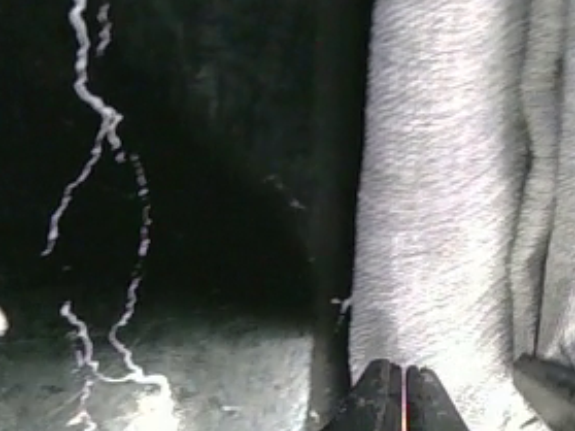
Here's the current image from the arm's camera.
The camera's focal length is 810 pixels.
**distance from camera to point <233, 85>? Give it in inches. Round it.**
5

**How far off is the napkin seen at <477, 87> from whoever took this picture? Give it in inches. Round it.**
5

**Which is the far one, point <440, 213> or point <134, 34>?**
point <440, 213>

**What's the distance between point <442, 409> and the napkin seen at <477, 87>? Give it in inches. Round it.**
2

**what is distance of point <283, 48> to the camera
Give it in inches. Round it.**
5

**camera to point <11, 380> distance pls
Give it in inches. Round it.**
5

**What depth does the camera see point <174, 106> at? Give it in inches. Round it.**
4

